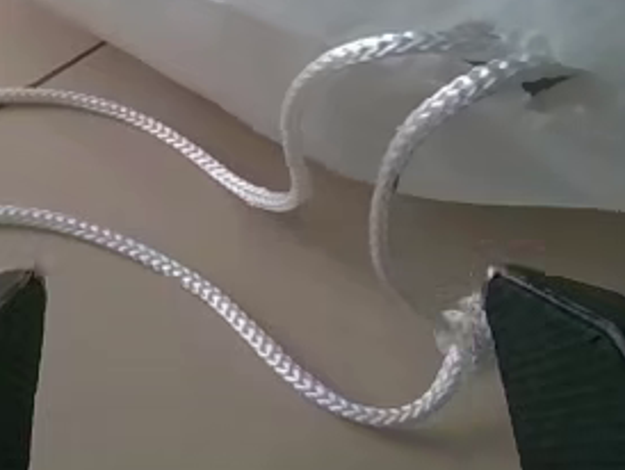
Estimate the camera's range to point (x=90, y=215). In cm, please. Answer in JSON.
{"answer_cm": 18.2}

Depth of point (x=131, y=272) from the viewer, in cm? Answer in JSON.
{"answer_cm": 17.2}

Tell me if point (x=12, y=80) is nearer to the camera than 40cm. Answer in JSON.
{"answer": true}

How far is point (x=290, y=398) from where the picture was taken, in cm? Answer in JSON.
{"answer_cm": 15.3}

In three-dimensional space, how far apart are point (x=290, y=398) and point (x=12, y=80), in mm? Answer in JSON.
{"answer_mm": 109}

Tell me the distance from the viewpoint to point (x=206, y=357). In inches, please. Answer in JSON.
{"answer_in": 6.2}

